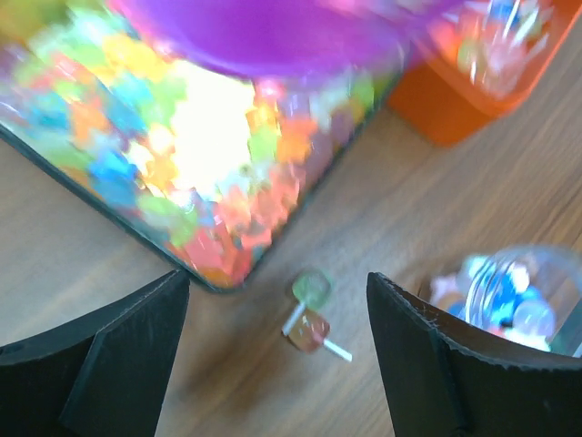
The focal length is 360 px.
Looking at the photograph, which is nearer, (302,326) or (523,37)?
(302,326)

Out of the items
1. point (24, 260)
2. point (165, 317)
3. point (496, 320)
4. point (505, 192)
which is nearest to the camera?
point (165, 317)

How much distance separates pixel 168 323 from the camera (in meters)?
0.123

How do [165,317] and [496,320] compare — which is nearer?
[165,317]

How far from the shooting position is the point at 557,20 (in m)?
0.260

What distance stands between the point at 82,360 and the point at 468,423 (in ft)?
0.255

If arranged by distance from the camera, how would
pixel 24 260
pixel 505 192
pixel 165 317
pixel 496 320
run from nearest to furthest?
1. pixel 165 317
2. pixel 24 260
3. pixel 496 320
4. pixel 505 192

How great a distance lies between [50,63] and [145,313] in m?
0.163

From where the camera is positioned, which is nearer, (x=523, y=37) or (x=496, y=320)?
(x=496, y=320)

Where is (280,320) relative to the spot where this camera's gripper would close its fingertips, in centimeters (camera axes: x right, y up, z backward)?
(-0.1, -3.2, -5.4)

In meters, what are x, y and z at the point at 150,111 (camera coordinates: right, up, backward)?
(-0.082, 0.061, -0.197)

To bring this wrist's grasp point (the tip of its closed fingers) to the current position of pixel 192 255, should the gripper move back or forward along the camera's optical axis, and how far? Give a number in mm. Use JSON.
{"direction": "forward", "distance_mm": 37}

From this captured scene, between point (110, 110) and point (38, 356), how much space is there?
0.160m

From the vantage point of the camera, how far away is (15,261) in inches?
7.02

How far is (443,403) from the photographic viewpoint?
7.5 cm

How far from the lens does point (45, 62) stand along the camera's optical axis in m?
0.185

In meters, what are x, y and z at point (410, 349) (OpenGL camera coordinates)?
(0.031, -0.035, -0.096)

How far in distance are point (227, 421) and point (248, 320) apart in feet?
0.173

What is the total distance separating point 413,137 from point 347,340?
0.144m

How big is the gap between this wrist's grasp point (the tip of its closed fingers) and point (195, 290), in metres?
0.068

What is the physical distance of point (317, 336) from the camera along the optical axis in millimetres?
200

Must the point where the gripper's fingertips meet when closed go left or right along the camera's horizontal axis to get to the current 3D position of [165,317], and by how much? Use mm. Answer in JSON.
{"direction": "left", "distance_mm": 37}

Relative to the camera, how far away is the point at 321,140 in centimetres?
22.0

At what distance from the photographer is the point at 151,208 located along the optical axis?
185 mm

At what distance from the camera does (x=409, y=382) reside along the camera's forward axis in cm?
9.6

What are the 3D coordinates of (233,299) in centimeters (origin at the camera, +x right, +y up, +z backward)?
(-3.6, -4.4, -19.9)

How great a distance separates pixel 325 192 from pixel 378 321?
0.110 metres
